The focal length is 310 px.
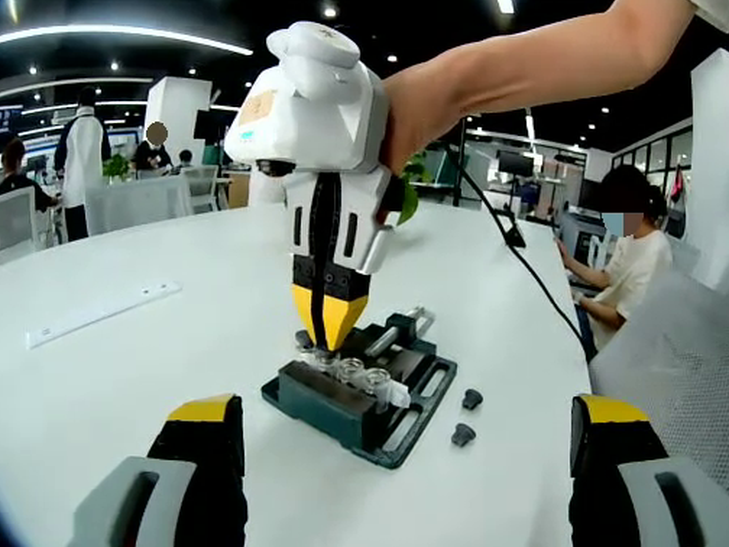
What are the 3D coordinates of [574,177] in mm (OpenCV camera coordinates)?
(3930, -1856, 4609)

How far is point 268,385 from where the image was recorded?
0.262 m

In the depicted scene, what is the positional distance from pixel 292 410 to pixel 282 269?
367 millimetres

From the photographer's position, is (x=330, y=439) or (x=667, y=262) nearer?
(x=330, y=439)

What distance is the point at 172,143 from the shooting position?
4.618 meters

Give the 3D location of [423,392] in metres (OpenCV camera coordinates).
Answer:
(0.053, 0.113, 0.272)

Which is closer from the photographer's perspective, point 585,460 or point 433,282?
point 585,460

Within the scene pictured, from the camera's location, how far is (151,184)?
910 millimetres

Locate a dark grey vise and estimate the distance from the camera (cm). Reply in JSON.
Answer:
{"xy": [307, 394], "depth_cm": 21.4}

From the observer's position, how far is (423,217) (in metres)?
1.229

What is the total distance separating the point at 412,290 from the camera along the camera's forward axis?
521 mm

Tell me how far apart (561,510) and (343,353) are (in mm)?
223

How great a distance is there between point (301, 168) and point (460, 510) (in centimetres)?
25.0

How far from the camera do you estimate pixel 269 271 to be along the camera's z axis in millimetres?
554

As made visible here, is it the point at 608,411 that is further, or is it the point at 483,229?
the point at 483,229

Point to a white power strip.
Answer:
[99,313]

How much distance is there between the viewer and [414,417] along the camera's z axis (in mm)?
242

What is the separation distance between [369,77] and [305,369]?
0.678 ft

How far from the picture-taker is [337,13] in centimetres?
286.8
